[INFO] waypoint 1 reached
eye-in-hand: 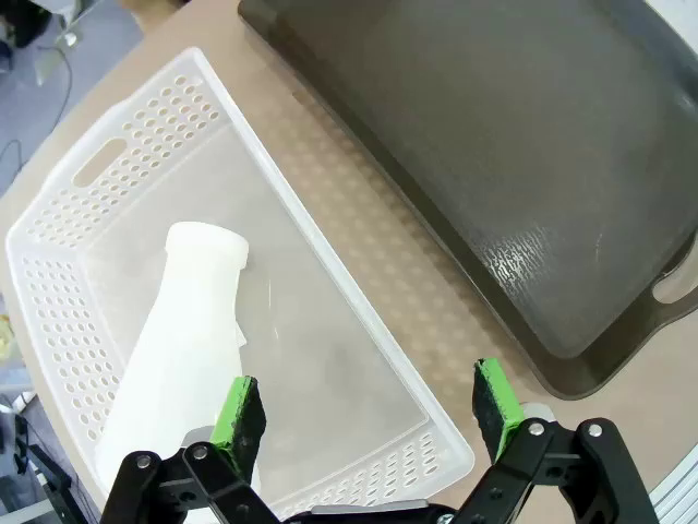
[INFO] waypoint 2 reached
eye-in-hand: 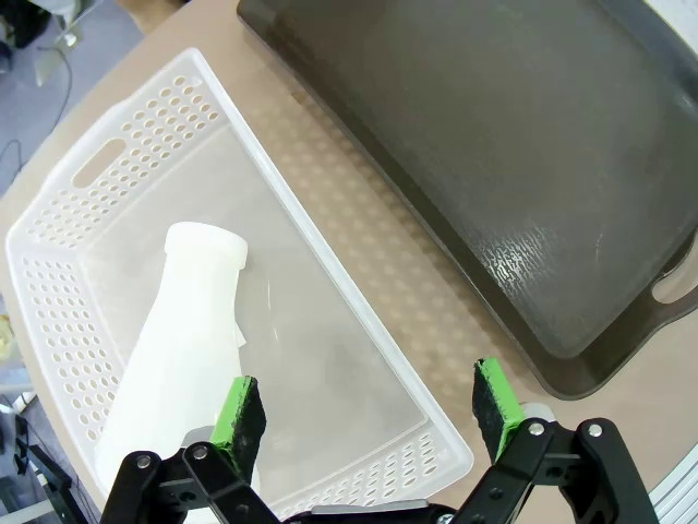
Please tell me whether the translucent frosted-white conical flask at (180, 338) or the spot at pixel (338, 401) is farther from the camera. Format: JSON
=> {"result": "spot at pixel (338, 401)"}
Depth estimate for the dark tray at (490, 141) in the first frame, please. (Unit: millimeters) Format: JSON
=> {"result_mm": 248}
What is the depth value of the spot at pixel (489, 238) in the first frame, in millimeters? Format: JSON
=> {"result_mm": 241}
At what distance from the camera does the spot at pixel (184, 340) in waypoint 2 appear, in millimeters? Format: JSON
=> {"result_mm": 201}
